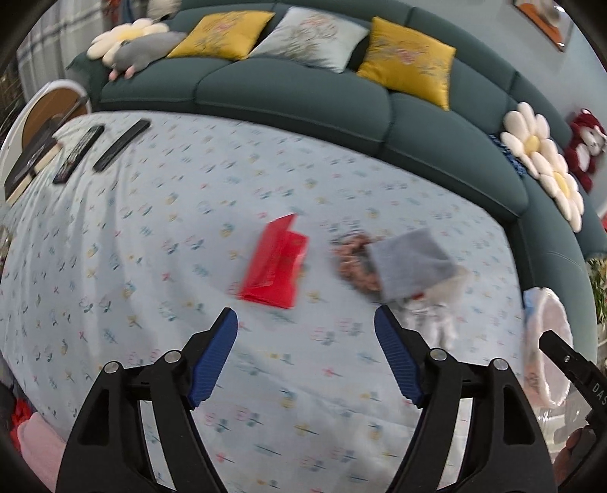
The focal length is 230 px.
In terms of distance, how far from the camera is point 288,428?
0.533 feet

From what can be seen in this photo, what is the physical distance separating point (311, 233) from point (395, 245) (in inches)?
3.97

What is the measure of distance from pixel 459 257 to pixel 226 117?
0.81 meters

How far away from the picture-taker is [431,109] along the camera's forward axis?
0.73 meters

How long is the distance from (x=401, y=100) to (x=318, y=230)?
81.5cm

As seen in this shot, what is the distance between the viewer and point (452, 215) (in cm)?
34.9

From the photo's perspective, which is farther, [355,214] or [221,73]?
[221,73]

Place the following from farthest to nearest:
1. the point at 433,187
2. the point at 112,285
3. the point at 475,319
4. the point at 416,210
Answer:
the point at 433,187 → the point at 416,210 → the point at 475,319 → the point at 112,285

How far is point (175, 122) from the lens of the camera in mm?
361

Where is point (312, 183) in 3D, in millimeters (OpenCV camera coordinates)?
(11, -89, 325)

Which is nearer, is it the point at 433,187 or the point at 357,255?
the point at 357,255

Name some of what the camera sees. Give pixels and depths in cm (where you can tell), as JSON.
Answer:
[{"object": "flowered tablecloth", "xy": [151, 235], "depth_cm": 23.8}, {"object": "red wrapper", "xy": [275, 261]}, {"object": "grey cloth", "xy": [411, 263], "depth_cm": 24.5}, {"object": "teal corner sofa", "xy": [303, 87], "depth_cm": 64.8}, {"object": "round side table", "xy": [45, 113]}, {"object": "brown crumpled scrap", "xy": [351, 256], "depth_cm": 25.6}]

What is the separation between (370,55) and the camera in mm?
757

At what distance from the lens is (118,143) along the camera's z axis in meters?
0.30

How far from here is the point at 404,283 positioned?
23.9cm

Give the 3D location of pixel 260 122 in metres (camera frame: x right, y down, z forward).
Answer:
(-0.149, -0.418, 0.703)

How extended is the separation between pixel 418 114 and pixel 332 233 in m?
0.72

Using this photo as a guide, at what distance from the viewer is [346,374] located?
0.20 meters
